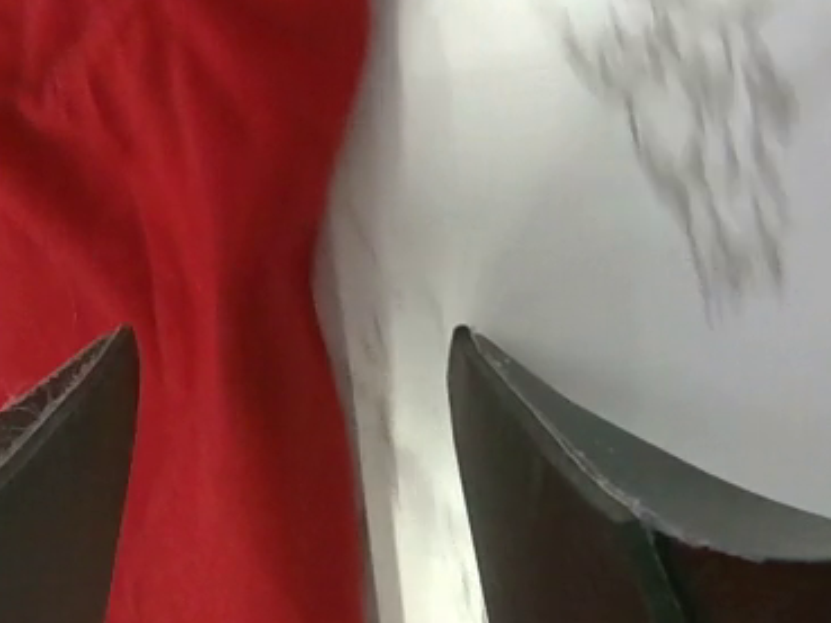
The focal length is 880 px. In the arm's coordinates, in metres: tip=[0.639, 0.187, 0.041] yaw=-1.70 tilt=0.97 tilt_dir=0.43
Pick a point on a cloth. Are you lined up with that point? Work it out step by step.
Cloth: at (55, 97)
Going straight down, the gripper lands at: (362, 336)
Offset right in the image ≈ -0.075 m
Offset up in the image ≈ 0.047 m
Image right, in the arm's axes = (cos(yaw), sin(yaw)) = (cos(-1.70), sin(-1.70)) = (-0.129, -0.992)
Image up, in the arm's axes = (-sin(yaw), cos(yaw)) = (0.992, -0.129)
Move = offset right × image right + offset up × image up = -0.075 × (-0.129, -0.992) + 0.047 × (0.992, -0.129) = (0.056, 0.068) m
New position = tip + move = (0.639, 0.187) + (0.056, 0.068) = (0.695, 0.255) m
Distance to move = √(0.056² + 0.068²) = 0.088 m
Lined up (within 0.02 m)? 0.088 ≥ 0.02, so no
